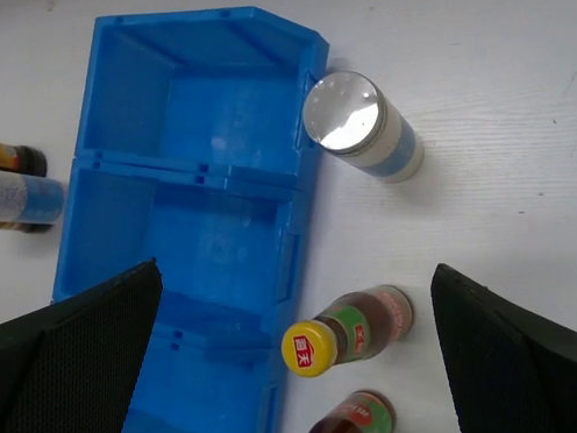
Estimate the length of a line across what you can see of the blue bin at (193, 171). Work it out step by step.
True size ≈ 25.4 cm
Edge pixels: (63, 232), (301, 266)
Size in pixels = √((301 - 63)² + (266 - 232)²) = 240 px
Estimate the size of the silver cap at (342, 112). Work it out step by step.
True size ≈ 5.4 cm
Edge pixels: (320, 143), (367, 79)
Size in pixels = √((367 - 320)² + (143 - 79)²) = 79 px
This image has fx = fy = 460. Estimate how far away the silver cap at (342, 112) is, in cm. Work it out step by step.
Depth = focal length × true size / size in pixels = 460 × 5.4 / 79 = 31.4 cm
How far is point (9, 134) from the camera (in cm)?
70.5
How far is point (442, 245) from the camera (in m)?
0.428
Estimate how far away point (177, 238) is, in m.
0.554
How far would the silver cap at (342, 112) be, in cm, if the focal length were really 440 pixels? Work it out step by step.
Depth = focal length × true size / size in pixels = 440 × 5.4 / 79 = 30.1 cm
